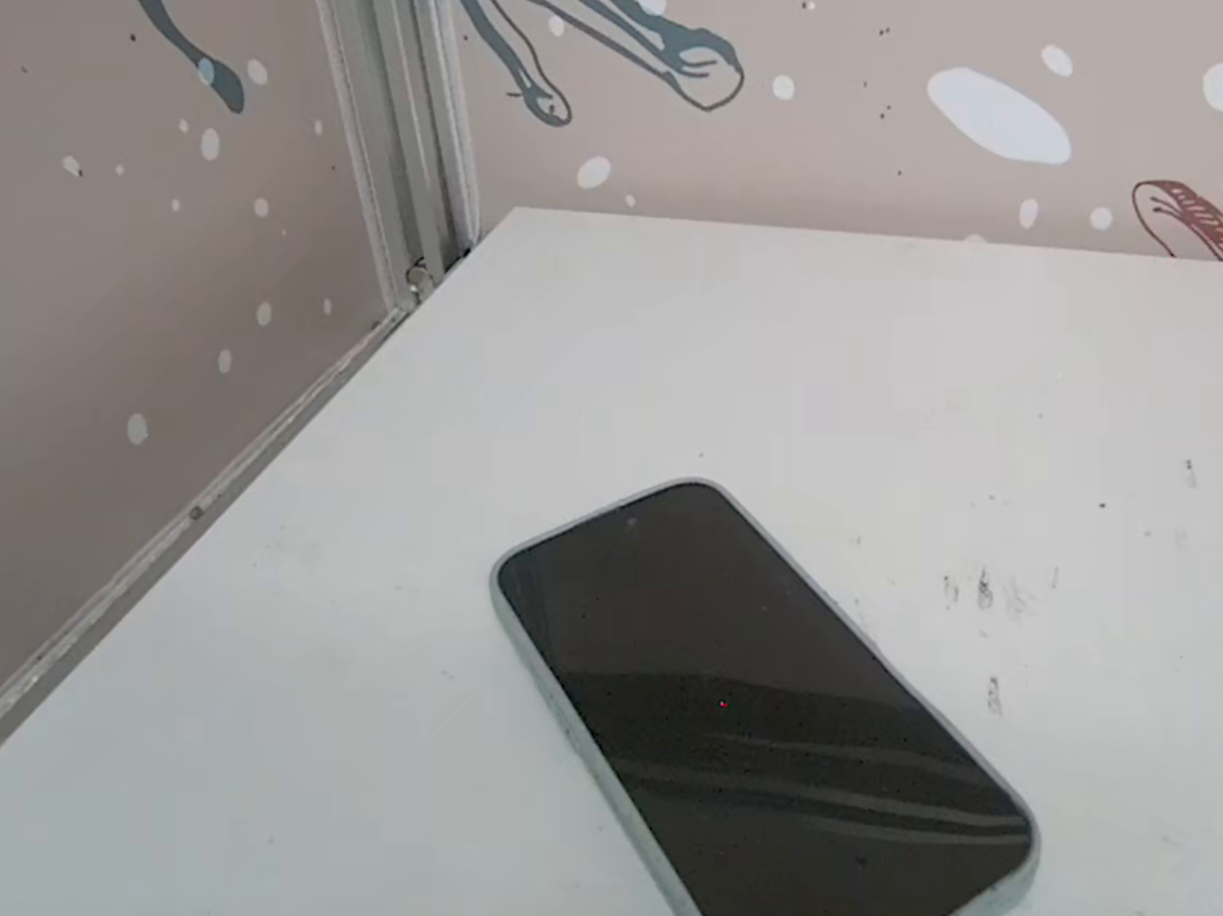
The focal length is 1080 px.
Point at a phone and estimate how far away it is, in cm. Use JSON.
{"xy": [830, 836], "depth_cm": 22.7}
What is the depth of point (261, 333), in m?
0.447
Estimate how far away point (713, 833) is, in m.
0.228
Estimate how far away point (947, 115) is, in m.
0.468
